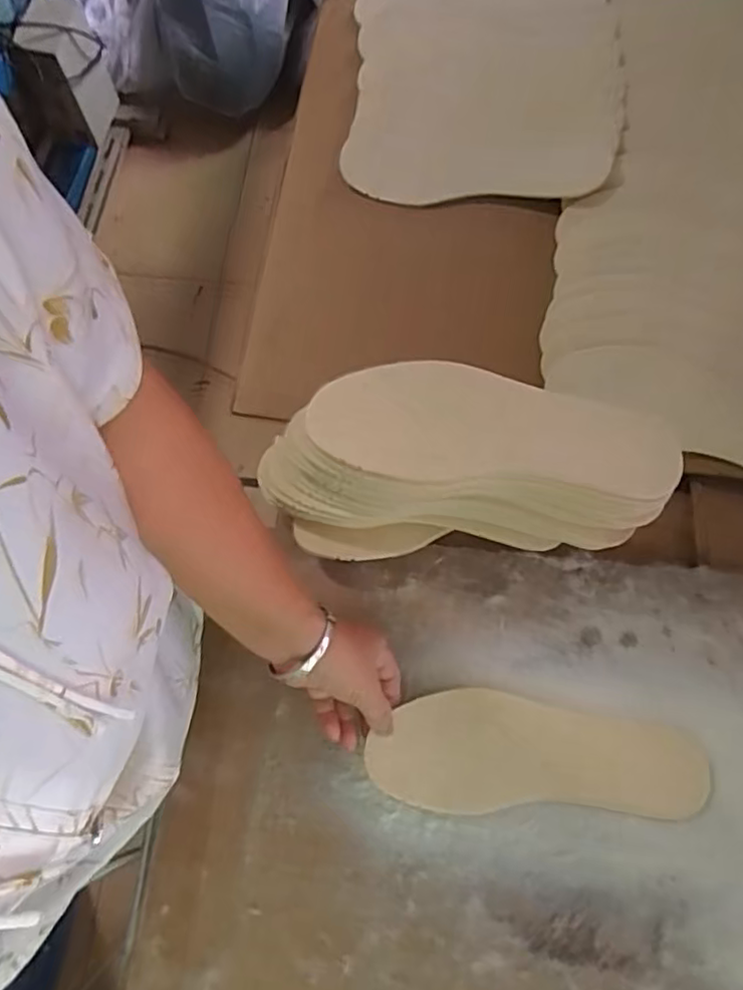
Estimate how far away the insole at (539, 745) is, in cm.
51.6
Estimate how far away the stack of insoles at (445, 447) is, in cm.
53.0
